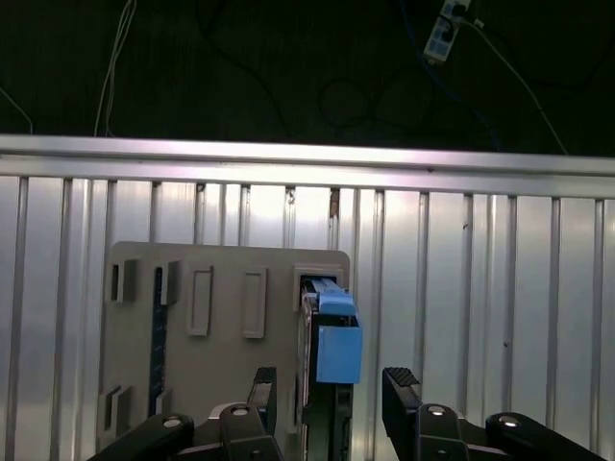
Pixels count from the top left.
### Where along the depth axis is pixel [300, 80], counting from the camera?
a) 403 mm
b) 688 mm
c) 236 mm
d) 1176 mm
d)

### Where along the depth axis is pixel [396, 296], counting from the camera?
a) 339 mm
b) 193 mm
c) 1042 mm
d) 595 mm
a)

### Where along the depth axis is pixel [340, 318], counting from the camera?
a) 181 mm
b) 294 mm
a)

